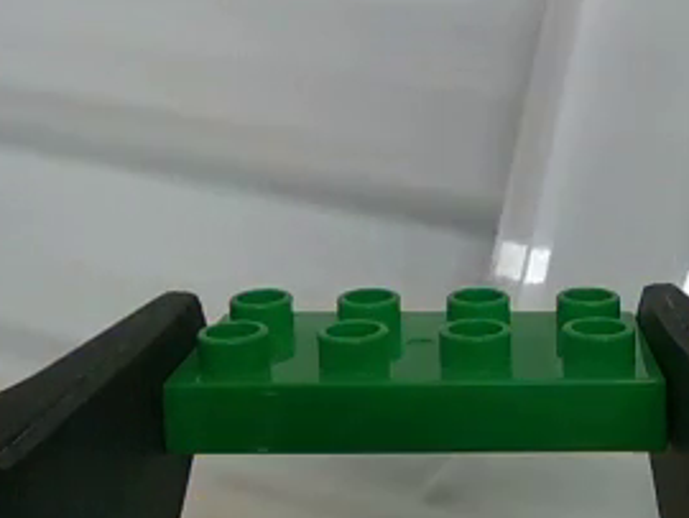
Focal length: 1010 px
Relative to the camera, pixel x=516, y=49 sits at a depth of 11.8 inches.
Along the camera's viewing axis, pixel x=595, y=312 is 5.4 inches out.
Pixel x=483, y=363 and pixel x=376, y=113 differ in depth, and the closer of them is pixel x=483, y=363.
